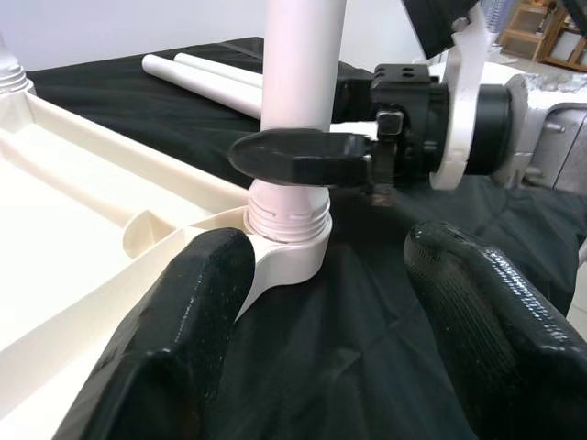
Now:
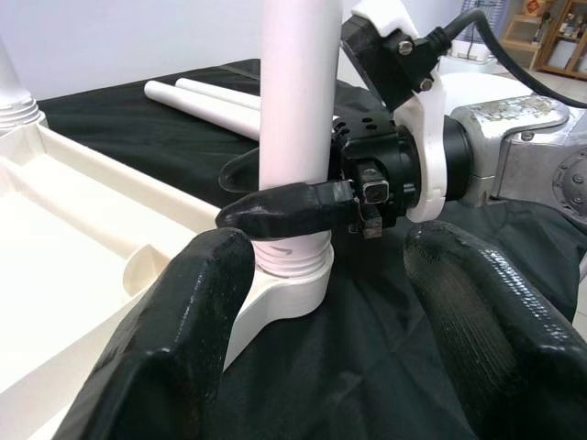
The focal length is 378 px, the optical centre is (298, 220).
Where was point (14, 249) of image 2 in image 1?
out of view
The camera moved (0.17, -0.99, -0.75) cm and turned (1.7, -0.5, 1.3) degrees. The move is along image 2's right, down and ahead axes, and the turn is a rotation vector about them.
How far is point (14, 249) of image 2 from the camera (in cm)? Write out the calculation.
Match in image 1: out of view, so can't triangulate
Estimated depth ≈ 25.2 cm
